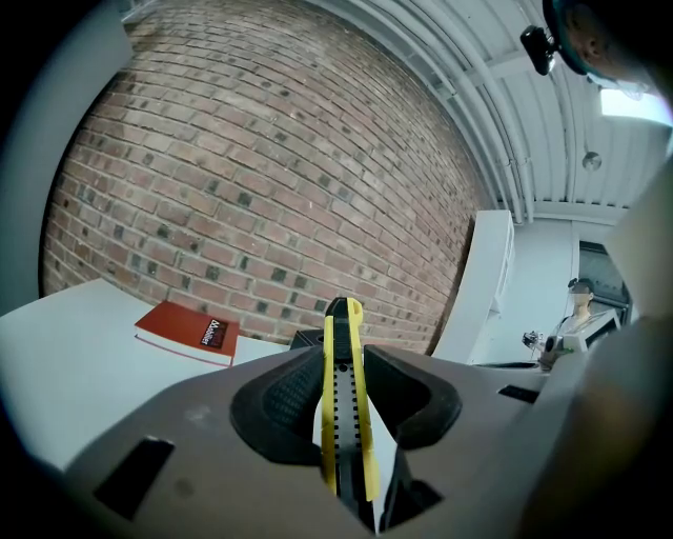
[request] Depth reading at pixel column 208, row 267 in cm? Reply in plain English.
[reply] The depth is 37.7 cm.
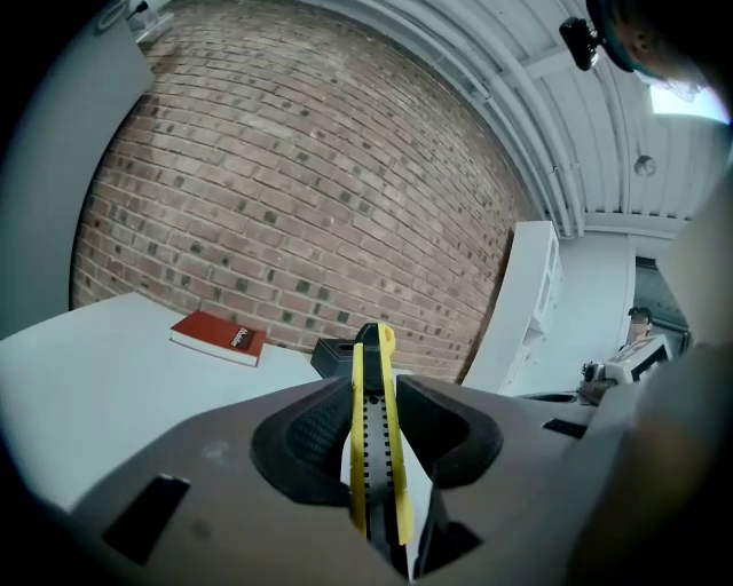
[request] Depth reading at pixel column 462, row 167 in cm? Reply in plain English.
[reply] The depth is 75.2 cm.
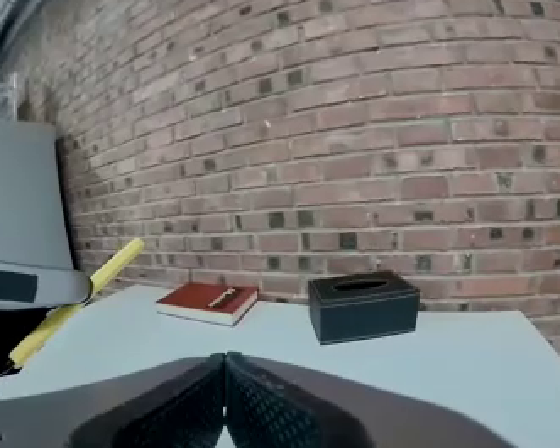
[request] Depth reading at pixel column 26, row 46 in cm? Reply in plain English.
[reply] The depth is 94.0 cm.
